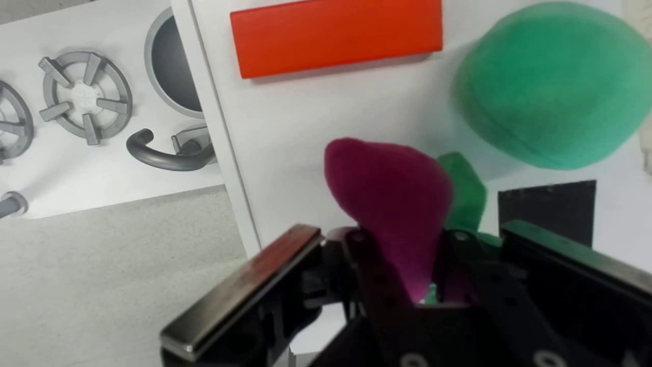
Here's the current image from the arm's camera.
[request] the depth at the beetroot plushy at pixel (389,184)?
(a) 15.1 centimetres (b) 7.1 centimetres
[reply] (a) 15.1 centimetres
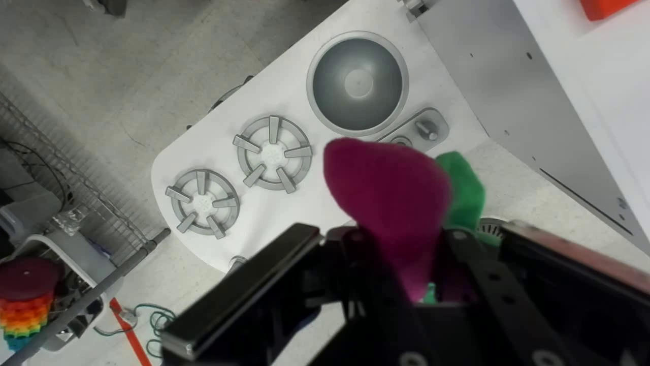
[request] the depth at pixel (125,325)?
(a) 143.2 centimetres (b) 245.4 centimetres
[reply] (a) 143.2 centimetres
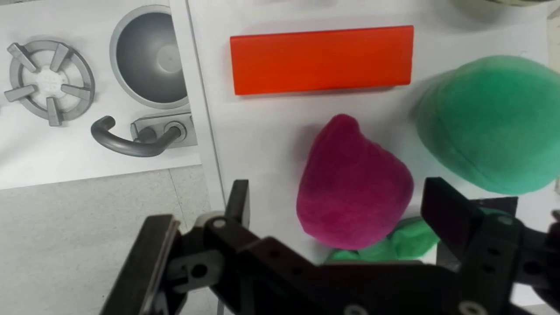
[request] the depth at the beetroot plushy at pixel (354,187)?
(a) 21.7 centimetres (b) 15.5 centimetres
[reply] (b) 15.5 centimetres
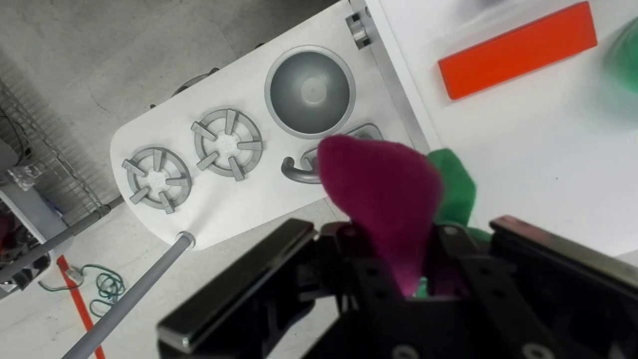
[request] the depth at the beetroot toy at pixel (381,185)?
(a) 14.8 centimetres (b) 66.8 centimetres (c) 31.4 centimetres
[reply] (a) 14.8 centimetres
